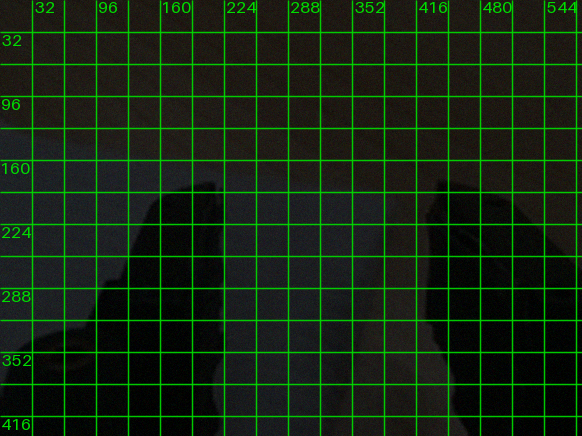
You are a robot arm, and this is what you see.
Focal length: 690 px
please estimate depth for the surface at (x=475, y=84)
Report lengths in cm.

17.3cm

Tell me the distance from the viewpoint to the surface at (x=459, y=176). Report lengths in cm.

16.1cm

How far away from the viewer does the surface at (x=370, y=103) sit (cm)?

17.3cm

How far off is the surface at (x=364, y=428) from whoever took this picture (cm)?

13.6cm

